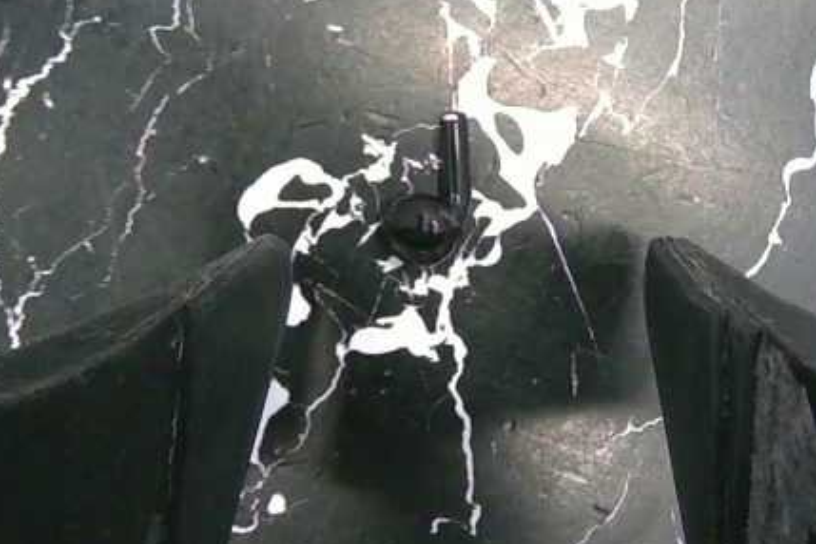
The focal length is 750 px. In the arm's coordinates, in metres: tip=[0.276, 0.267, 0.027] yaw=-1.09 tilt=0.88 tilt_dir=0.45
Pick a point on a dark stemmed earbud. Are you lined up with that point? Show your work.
Dark stemmed earbud: pixel (423, 225)
Spot straight below the gripper: (465, 244)
Error right in the image ~ -0.009 m
Error up in the image ~ 0.005 m
Image right, in the arm's axes = (cos(yaw), sin(yaw)) = (cos(-1.09), sin(-1.09)) = (0.462, -0.887)
Image up, in the arm's axes = (-sin(yaw), cos(yaw)) = (0.887, 0.462)
Move = error right * image right + error up * image up = -0.009 * (0.462, -0.887) + 0.005 * (0.887, 0.462) = (0.000, 0.010) m
New position = tip + move = (0.276, 0.267) + (0.000, 0.010) = (0.276, 0.277) m
Length of the move = sqrt(0.000**2 + 0.010**2) = 0.010 m
Lined up (within 0.02 m)? 0.010 < 0.02, so yes
